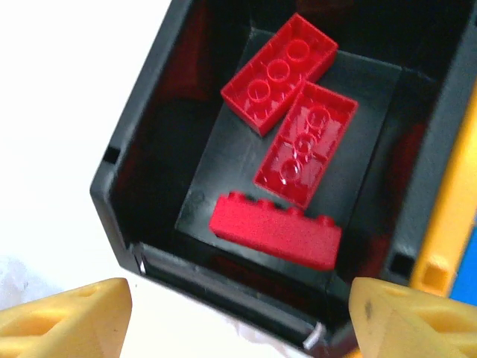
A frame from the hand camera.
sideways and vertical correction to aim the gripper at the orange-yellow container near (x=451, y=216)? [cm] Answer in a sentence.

That's 6.7 cm right and 2.2 cm up.

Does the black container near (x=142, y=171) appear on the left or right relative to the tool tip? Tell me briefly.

Left, no doubt.

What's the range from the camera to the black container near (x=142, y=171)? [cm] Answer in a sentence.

It's about 13.3 cm away.

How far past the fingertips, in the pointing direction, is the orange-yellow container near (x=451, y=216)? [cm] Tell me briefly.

Still 1.0 cm.

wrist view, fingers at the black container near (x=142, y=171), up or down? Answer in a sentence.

The gripper should go up.

